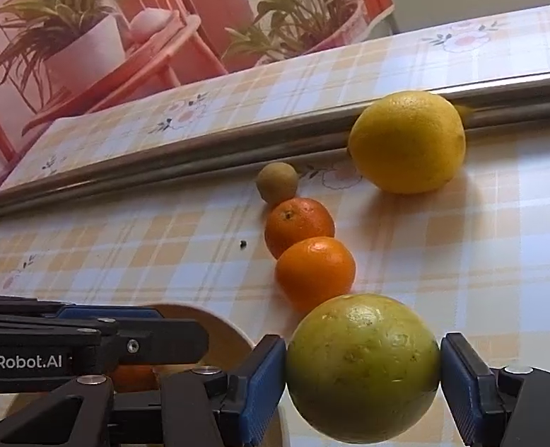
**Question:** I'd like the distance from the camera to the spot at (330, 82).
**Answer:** 43.2 centimetres

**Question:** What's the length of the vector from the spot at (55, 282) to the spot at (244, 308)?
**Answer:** 19.9 centimetres

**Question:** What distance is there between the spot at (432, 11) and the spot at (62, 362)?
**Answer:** 138.3 centimetres

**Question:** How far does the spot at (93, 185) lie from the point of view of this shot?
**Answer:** 45.8 centimetres

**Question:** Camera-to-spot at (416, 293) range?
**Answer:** 24.3 centimetres

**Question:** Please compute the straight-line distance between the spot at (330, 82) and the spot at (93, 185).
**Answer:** 22.7 centimetres

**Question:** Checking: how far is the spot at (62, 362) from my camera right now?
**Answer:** 16.1 centimetres

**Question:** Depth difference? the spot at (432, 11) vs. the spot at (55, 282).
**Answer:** 89.7 centimetres

